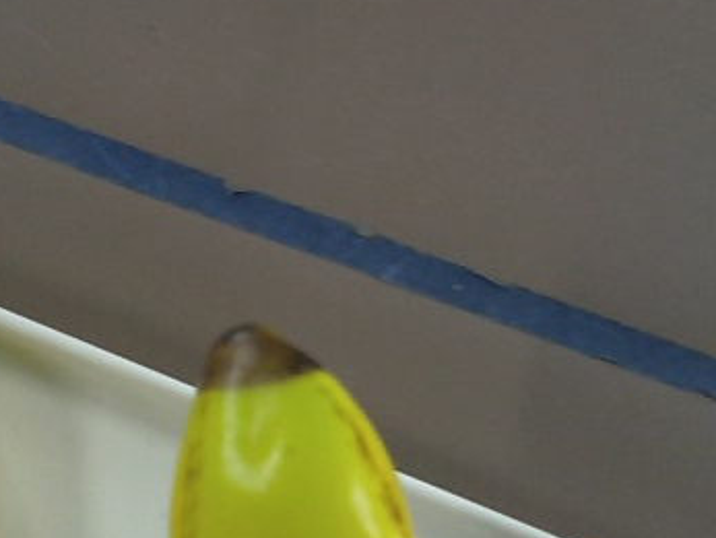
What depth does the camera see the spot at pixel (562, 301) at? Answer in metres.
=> 0.230 m.
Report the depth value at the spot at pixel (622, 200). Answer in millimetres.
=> 237 mm.
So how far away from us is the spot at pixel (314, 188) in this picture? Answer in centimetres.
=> 22.7 cm.
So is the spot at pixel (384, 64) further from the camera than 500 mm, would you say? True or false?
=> False.
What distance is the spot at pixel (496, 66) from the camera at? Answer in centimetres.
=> 23.8 cm.
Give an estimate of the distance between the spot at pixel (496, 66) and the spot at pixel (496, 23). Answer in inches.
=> 0.4 in.
